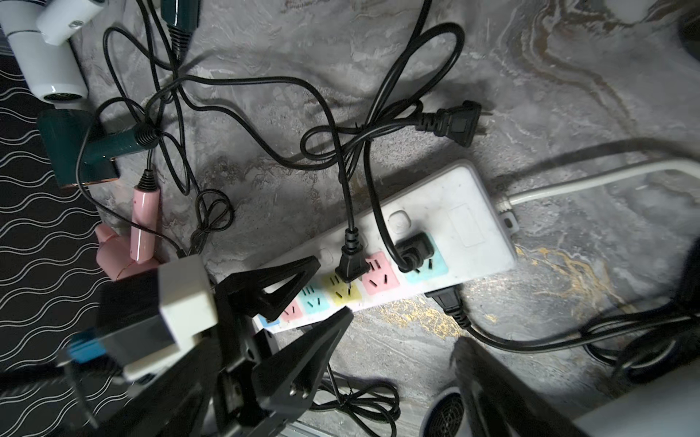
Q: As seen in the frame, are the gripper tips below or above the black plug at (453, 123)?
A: below
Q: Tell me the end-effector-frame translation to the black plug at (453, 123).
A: 0.075 m to the right, 0.065 m up and 0.110 m forward
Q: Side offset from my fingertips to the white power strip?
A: 0.074 m to the right
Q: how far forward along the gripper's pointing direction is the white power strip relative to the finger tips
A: about 0.099 m
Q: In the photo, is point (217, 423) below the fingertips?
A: yes
